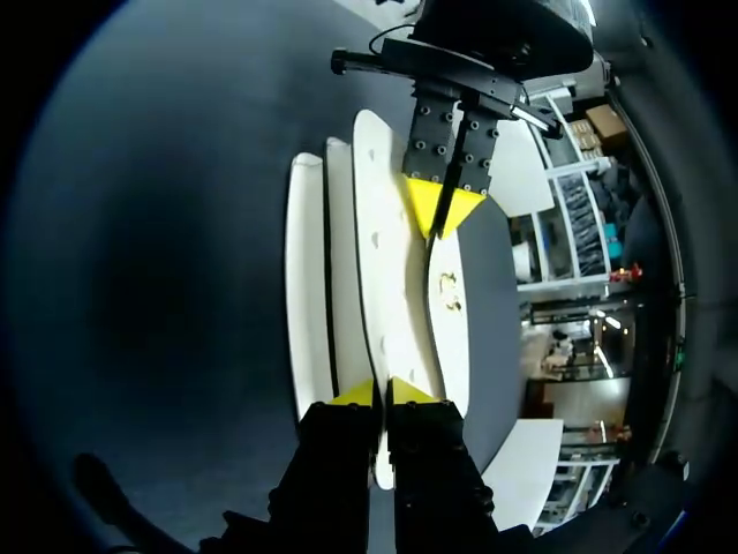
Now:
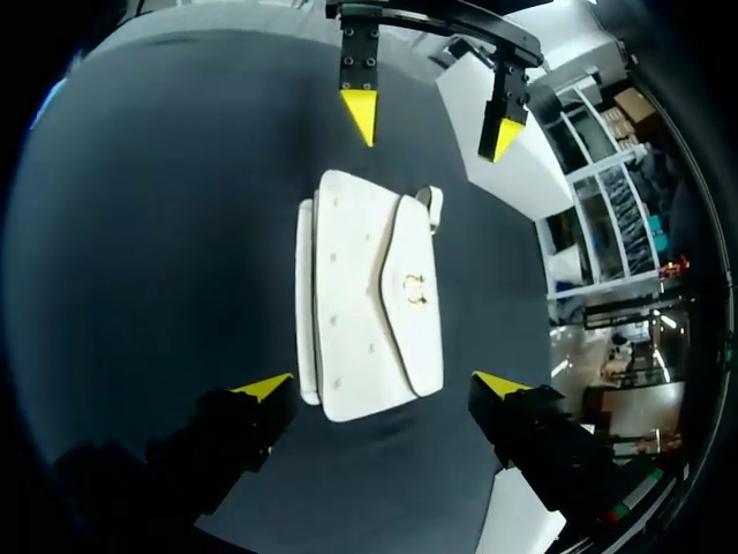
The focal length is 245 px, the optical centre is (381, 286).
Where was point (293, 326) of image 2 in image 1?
[282, 342]
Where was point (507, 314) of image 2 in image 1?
[490, 312]
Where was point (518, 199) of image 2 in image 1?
[500, 193]
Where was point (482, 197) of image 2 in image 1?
hidden
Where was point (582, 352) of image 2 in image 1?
[521, 345]
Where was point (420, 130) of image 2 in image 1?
hidden
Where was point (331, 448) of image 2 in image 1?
hidden
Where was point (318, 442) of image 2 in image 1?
hidden
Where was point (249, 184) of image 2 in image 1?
[225, 121]
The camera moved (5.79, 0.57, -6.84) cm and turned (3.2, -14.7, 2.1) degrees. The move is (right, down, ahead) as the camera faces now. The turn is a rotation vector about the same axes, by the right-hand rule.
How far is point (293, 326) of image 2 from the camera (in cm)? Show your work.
In image 1: (282, 342)
Lens distortion: too large to triangulate
Estimated depth ≈ 20.6 cm
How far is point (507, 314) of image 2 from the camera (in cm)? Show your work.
In image 1: (490, 312)
Lens distortion: too large to triangulate
Estimated depth ≈ 40.2 cm
